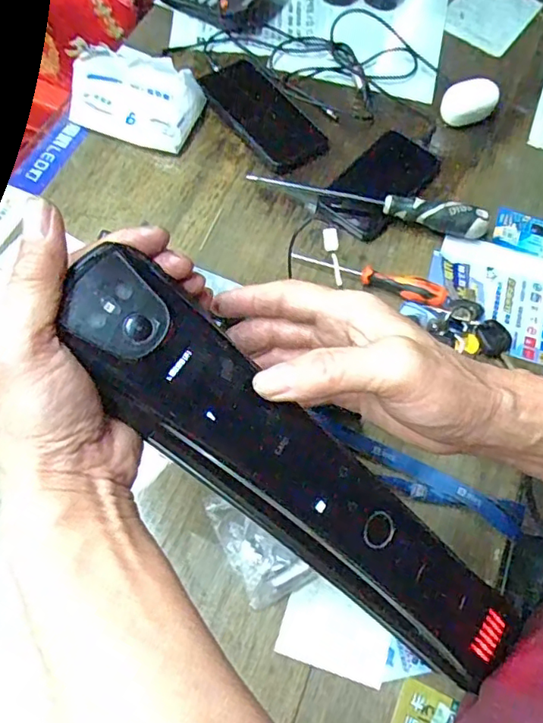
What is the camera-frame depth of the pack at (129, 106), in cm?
61.3
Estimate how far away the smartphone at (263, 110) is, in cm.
63.7
